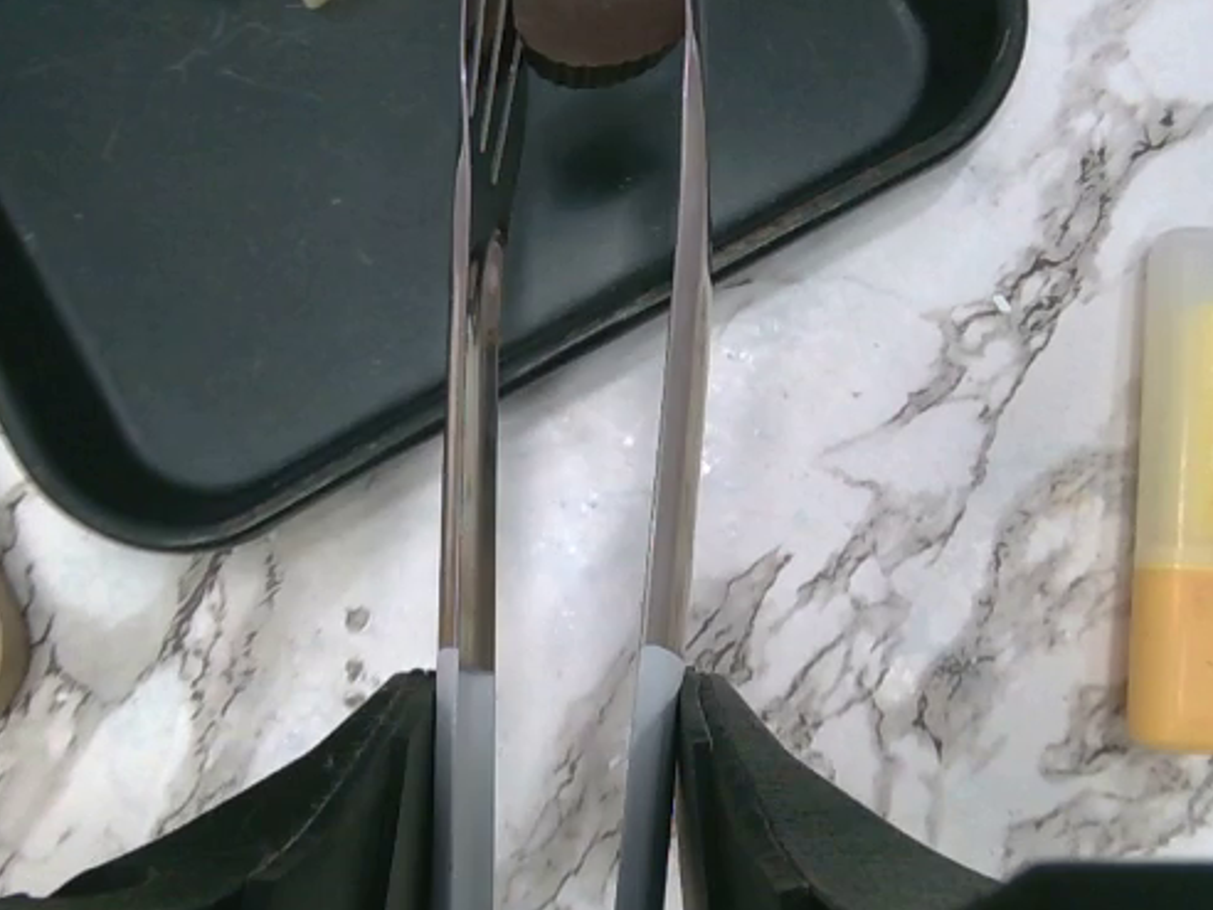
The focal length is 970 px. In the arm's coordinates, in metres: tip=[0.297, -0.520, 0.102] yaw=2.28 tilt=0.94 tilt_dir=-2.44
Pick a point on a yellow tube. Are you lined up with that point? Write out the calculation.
Yellow tube: at (1189, 489)
Spot straight below the gripper: (572, 678)
Gap right in the image ≈ 0.137 m
Gap up in the image ≈ 0.043 m
Image right, in the arm's axes = (cos(yaw), sin(yaw)) = (cos(2.28), sin(2.28)) = (-0.651, 0.759)
Image up, in the arm's axes = (-sin(yaw), cos(yaw)) = (-0.759, -0.651)
Move = gap right · image right + gap up · image up = 0.137 · (-0.651, 0.759) + 0.043 · (-0.759, -0.651) = (-0.122, 0.076) m
New position = tip + move = (0.297, -0.520) + (-0.122, 0.076) = (0.175, -0.444) m
Length of the move = √((-0.122)² + 0.076²) = 0.144 m
Lined up (within 0.02 m)? 0.144 ≥ 0.02, so no
